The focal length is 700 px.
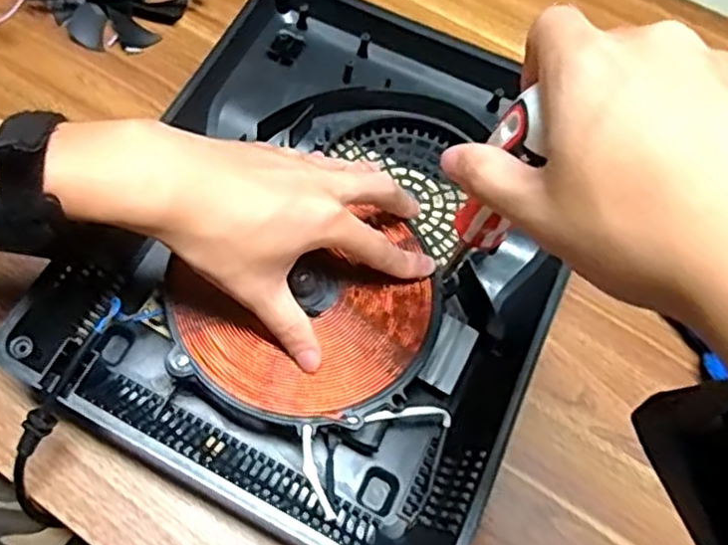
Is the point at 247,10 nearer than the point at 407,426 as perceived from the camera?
No

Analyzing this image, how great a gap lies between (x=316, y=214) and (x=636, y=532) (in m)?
0.265

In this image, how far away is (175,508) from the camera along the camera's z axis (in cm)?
40.1

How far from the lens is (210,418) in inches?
15.97

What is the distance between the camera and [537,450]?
0.444 metres

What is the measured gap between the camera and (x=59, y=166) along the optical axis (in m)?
0.299

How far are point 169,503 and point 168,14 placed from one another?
1.228ft

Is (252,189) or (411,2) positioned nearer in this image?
(252,189)

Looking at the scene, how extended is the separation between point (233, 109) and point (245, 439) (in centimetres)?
22.4

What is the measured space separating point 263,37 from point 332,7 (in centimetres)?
5.5

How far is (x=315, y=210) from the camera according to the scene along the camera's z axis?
35.4 cm

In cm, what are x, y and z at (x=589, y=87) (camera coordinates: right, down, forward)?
(6.6, -5.6, 22.1)

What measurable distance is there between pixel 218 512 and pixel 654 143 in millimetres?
316

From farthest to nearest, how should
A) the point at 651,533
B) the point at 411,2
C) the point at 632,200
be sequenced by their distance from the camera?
the point at 411,2 → the point at 651,533 → the point at 632,200

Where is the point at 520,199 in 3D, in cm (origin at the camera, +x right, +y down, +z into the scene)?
(5.1, -2.5, 24.4)

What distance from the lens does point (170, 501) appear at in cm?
40.3

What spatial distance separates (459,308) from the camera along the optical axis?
1.442 feet

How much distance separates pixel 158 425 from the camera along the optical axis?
1.307 ft

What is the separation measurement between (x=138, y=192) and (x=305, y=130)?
19.4 cm

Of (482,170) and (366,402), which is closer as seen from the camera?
(482,170)

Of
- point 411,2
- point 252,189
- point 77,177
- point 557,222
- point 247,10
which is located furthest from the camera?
point 411,2

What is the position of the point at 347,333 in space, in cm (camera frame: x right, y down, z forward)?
(-1.1, 3.5, 40.2)

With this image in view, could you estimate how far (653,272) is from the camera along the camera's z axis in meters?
0.198
